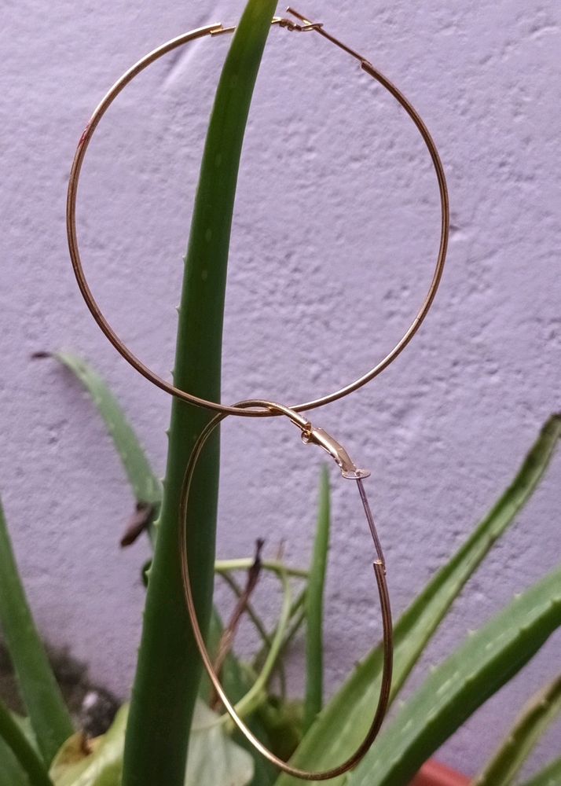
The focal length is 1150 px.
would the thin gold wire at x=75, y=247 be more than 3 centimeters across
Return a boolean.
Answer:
true
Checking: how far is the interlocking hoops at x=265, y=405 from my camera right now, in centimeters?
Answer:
18.6 centimeters
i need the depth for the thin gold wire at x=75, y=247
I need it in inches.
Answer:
6.9 inches
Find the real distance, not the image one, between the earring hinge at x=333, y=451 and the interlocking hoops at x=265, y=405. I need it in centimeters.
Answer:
1.8 centimeters
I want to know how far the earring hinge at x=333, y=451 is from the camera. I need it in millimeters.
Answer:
174 millimeters
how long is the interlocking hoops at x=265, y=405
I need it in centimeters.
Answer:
11.9 centimeters
